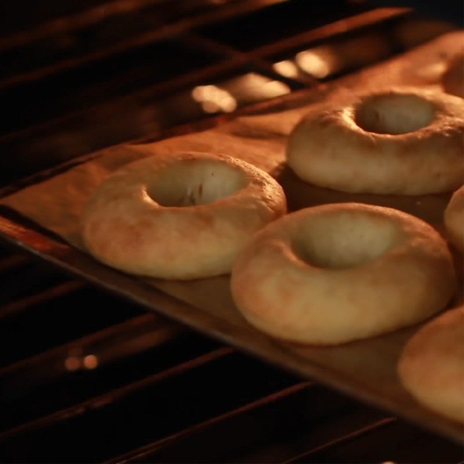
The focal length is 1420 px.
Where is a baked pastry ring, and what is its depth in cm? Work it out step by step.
Pixel: (343, 274)
Endpoints: (231, 285), (450, 264)
Size in pixels = √((450 - 231)² + (285 - 264)²) = 220 px
Real size ≈ 9.3 cm
Depth = focal length × real size / size in pixels = 1420 × 9.3 / 220 = 60.0 cm
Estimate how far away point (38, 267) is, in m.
0.665
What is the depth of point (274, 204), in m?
0.660
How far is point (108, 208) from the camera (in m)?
0.656
